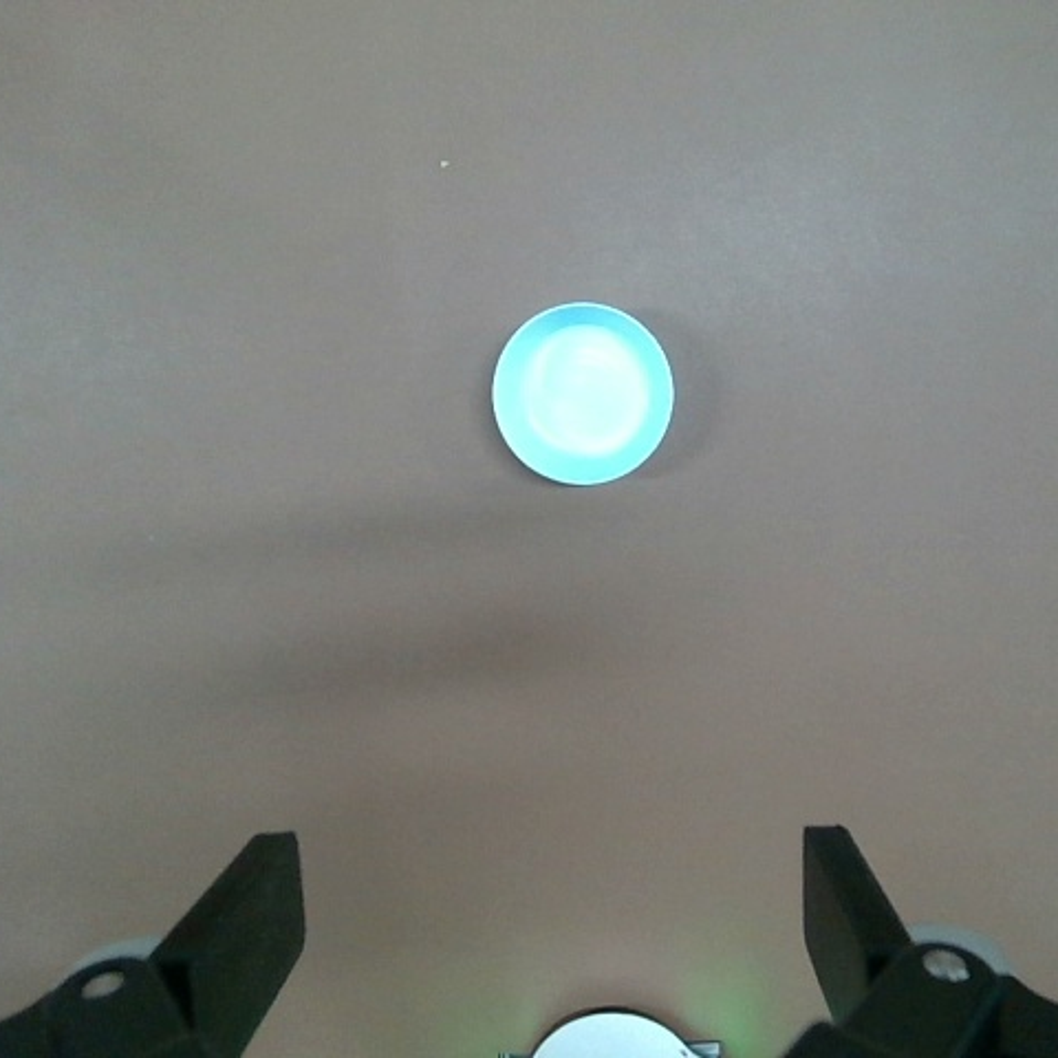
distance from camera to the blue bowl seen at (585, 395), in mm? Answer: around 593 millimetres
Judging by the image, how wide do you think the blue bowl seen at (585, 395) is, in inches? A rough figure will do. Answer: around 5 inches
